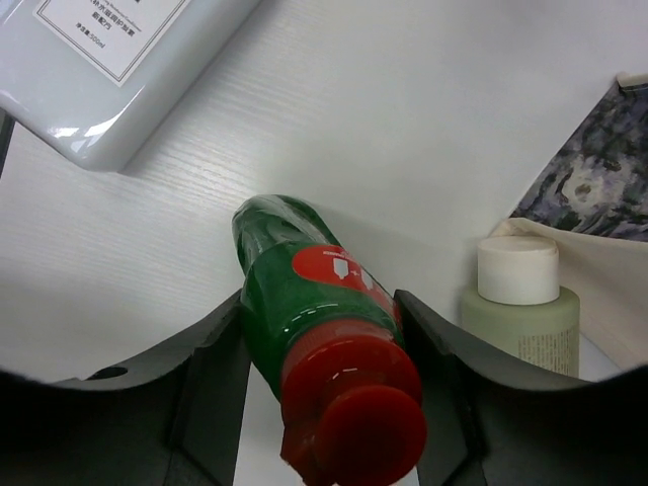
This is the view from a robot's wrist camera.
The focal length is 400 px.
Operator: Depth order question: does the surface at (x=213, y=417) come after the surface at (x=33, y=337) going away from the camera? Write 1 for yes and 0 for no.
Robot: 0
Operator: Is it the case that the surface at (x=16, y=210) lies farther from the camera than the surface at (x=524, y=168)? Write 1 for yes and 0 for no.
Robot: 0
Operator: Depth to the surface at (x=0, y=192), please. (in meters)
Robot: I'd say 0.238 m.
Operator: Say the depth of the surface at (x=407, y=82). (in meters)
Robot: 0.260 m.
Operator: For this image, is the surface at (x=135, y=193) less than 0.1 m away from the camera? Write 1 for yes and 0 for no.
Robot: 0
Operator: Work out how far the surface at (x=0, y=192) is from the surface at (x=16, y=210). (in meters)
Robot: I'd say 0.013 m.
Operator: The surface at (x=135, y=193) and the surface at (x=407, y=82): distance, in meters?
Robot: They're about 0.189 m apart.
